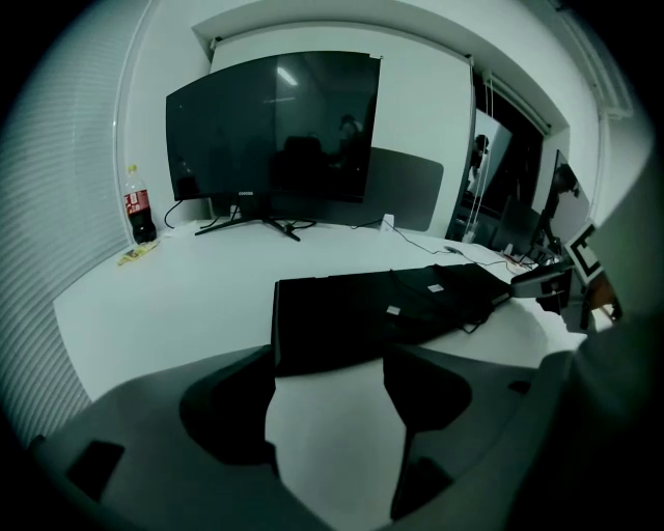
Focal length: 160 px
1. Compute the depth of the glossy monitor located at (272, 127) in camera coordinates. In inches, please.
11.0
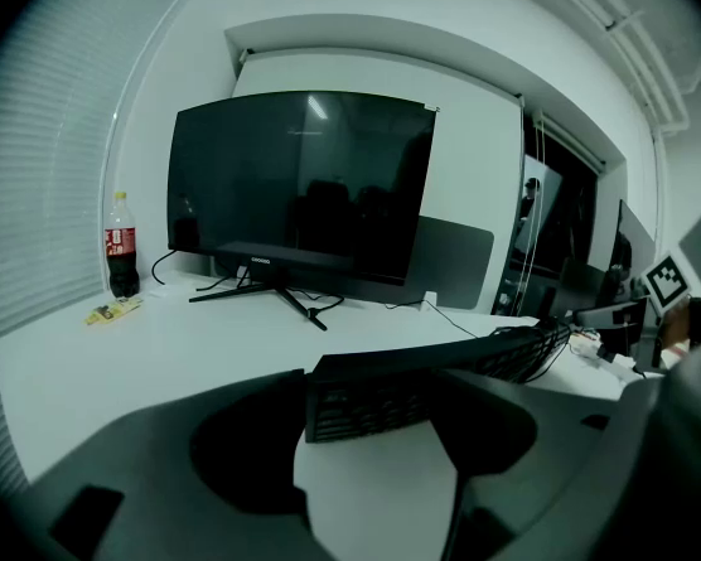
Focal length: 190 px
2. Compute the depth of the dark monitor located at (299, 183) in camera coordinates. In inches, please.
13.2
